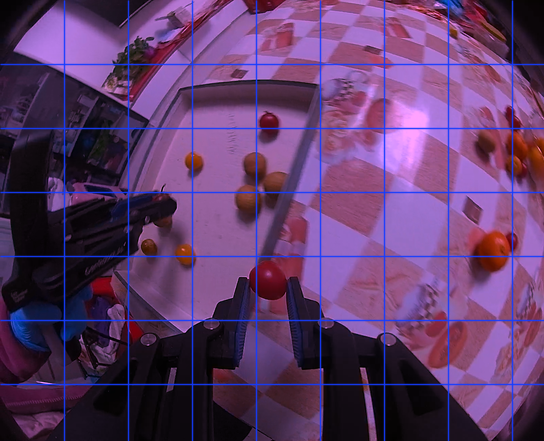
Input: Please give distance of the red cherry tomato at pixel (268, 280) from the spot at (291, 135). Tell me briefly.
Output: About 160 mm, straight-line.
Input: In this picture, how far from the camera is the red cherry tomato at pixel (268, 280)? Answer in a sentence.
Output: It's roughly 117 mm from the lens.
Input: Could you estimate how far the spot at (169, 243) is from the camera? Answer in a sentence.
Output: It's 246 mm away.
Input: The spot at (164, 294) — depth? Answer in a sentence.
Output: It's roughly 244 mm from the lens.
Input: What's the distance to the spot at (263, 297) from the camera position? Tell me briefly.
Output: 120 mm, roughly.
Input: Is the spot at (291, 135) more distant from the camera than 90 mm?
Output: Yes.
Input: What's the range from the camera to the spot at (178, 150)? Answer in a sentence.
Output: I'd estimate 260 mm.
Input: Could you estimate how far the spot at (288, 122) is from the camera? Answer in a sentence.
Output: That's 208 mm.
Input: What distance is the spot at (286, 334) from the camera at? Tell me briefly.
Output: Estimated at 186 mm.
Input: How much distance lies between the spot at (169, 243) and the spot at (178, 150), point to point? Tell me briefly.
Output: Approximately 129 mm.
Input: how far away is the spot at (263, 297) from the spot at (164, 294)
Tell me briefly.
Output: Approximately 187 mm.
